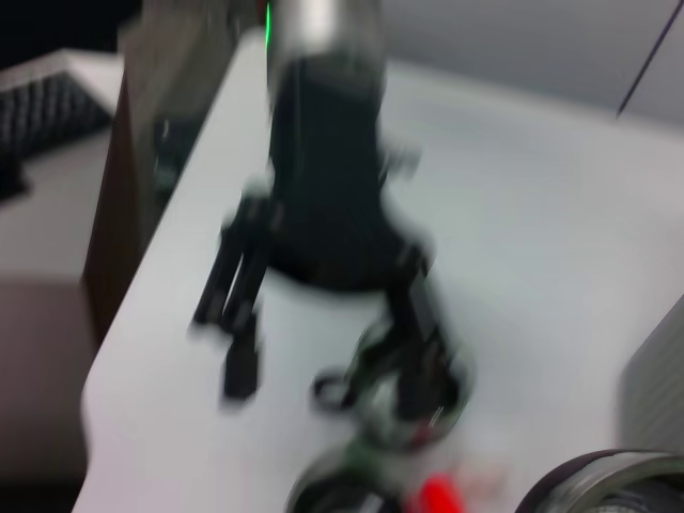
**Quick check: how far is pixel <579, 153> from pixel <608, 312> (cm)? Number only.**
19.0

**Please estimate how far pixel <40, 82> lies from pixel <260, 59>. Measure in cm. Number only.**
37.1

**need distance pixel <215, 423> to pixel <399, 195>
Measure in cm. Number only.**
25.4

